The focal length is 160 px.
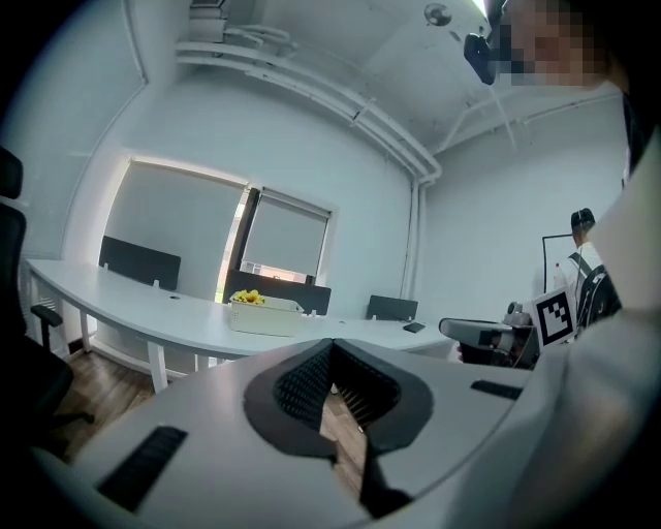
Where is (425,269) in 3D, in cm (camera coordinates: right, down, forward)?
(126.2, 5.8, 191.1)

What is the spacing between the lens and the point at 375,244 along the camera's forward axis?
163.5 cm

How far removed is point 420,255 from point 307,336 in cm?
179.6

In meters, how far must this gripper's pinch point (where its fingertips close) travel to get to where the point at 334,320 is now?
1.183

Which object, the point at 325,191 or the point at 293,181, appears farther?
the point at 325,191

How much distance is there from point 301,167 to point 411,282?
1795mm

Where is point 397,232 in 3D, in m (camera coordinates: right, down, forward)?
(0.817, -0.394, 1.821)

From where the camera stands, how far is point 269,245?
51.75 inches

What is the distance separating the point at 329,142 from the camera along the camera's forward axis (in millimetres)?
1408

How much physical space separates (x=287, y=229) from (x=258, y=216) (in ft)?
0.935

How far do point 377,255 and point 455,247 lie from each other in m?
1.028

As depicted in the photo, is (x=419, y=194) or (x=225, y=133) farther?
(x=419, y=194)

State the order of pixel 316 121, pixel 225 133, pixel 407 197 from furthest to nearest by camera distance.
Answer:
pixel 407 197 > pixel 316 121 > pixel 225 133

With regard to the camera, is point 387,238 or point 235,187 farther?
point 387,238

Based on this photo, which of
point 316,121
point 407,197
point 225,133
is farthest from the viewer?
point 407,197

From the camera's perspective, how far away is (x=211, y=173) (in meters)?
1.007

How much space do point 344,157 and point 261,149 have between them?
84.9 cm

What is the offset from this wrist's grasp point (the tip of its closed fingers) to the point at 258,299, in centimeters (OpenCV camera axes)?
(-37.1, 11.9, 62.5)

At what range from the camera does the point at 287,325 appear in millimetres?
711

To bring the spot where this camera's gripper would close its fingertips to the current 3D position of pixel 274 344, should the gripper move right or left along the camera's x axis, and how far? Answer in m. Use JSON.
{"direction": "left", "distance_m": 0.250}

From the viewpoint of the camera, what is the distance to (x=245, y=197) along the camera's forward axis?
1.241 metres

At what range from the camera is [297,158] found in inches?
49.27

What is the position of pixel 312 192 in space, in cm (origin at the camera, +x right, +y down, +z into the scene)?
(-16.5, -64.5, 131.3)

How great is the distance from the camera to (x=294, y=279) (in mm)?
1528

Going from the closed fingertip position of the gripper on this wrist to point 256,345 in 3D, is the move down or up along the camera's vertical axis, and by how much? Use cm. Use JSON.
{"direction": "down", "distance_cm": 27.0}

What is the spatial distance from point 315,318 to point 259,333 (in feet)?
1.854

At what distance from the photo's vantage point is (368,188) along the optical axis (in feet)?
5.297
